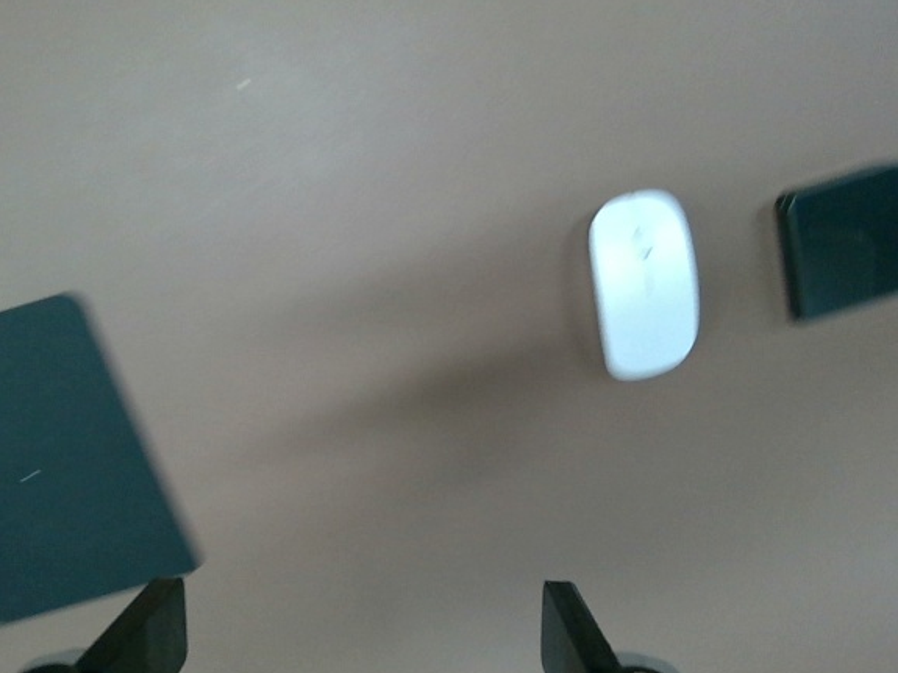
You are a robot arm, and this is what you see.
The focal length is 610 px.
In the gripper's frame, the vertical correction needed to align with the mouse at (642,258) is 10.9 cm up.
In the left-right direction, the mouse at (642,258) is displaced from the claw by 15.4 cm right.
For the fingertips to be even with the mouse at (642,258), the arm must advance 21.0 cm.
